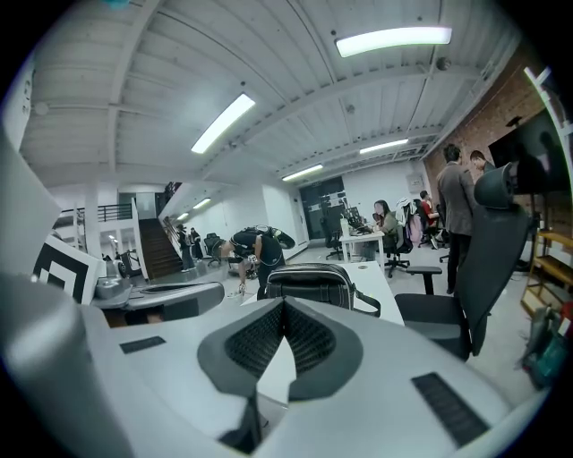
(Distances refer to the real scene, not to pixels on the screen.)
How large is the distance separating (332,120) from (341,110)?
0.918 ft

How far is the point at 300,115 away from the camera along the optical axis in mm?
1871

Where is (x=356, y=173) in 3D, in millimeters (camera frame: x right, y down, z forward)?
(2432, -2011, 4087)

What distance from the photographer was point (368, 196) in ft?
13.081

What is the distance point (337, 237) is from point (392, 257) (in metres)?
1.523

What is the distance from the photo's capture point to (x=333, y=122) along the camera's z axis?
2080mm

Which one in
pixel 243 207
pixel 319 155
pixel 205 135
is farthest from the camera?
pixel 243 207

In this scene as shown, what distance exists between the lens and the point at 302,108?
4.910 ft

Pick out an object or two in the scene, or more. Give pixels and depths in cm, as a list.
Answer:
- bag (313,282): 33.9 cm

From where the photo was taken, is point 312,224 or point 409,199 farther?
point 312,224

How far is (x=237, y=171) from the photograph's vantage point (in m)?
3.531

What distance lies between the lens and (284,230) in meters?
4.162

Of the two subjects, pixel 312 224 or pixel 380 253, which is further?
pixel 312 224

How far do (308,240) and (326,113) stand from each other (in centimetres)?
425.3

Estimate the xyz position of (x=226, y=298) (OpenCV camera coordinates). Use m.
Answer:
(-0.848, 0.967, 1.780)

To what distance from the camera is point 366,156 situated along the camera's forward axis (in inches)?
131.48

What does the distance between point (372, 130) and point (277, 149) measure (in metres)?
2.213

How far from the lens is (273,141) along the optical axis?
2.541 m
